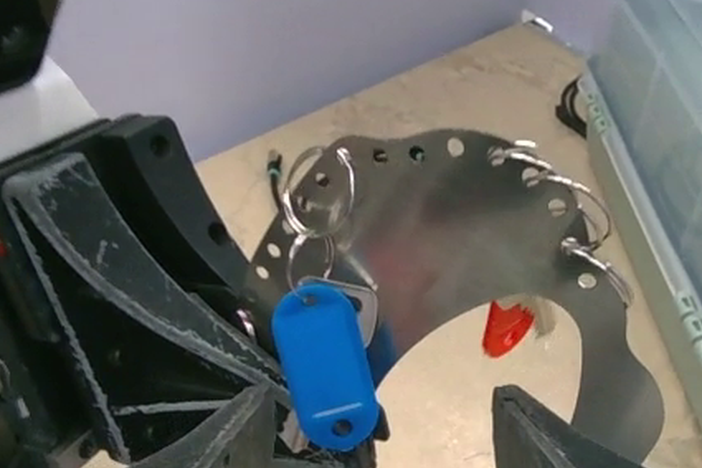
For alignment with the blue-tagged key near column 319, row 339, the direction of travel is left.
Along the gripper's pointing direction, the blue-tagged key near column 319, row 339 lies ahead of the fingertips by 1 in.
